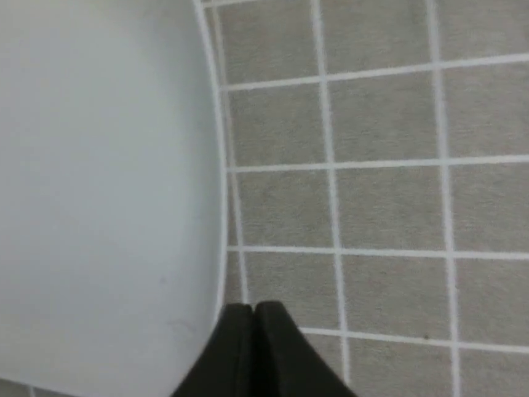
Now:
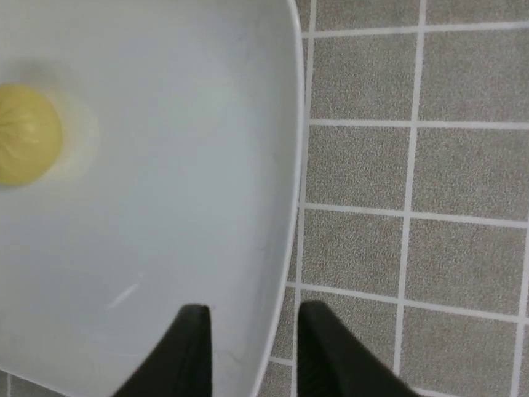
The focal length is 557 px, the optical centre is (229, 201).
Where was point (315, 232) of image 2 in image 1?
[249, 194]
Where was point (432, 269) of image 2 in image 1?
[362, 216]
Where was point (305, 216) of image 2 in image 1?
[237, 180]
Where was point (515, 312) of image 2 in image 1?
[442, 248]
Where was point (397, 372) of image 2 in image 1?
[340, 318]
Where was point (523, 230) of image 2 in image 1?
[438, 167]
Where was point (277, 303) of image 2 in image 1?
[218, 268]
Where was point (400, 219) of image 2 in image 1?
[326, 171]
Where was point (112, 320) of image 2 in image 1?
[64, 307]
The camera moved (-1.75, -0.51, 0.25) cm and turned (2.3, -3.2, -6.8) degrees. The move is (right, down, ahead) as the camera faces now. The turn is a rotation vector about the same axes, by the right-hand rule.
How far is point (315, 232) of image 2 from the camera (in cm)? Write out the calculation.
Same point in image 1: (249, 194)
Lens distortion: small
With the camera's turn undone = (249, 194) rotated by (-2.3, 3.2, 6.8) degrees = (280, 221)
Parallax in x = 280 - 315 = -35 px
Pixels from centre = 280 - 229 = 51 px
Depth = (focal length * move right - pixels from centre * move ahead) / parallax = (557 * (-1.75) - 51 * 0.25) / (-35) = (-974.75 - 12.75) / (-35) = -987.5 / (-35) = 28.2 cm
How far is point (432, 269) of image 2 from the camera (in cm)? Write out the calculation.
Same point in image 1: (362, 216)
Lens distortion: small
With the camera's turn undone = (362, 216) rotated by (-2.3, 3.2, 6.8) degrees = (392, 257)
Parallax in x = 392 - 432 = -40 px
Pixels from centre = 392 - 229 = 163 px
Depth = (focal length * move right - pixels from centre * move ahead) / parallax = (557 * (-1.75) - 163 * 0.25) / (-40) = (-974.75 - 40.75) / (-40) = -1015.5 / (-40) = 25.4 cm
